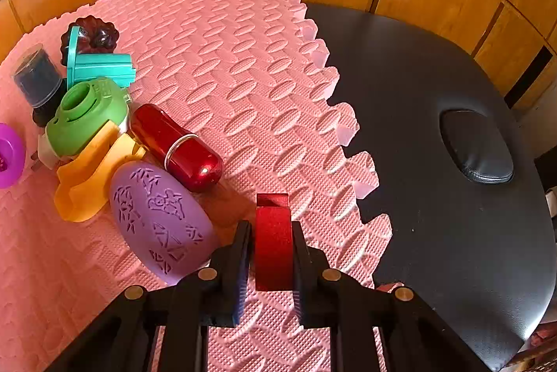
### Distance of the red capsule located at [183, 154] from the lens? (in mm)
121

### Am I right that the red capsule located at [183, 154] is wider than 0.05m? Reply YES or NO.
NO.

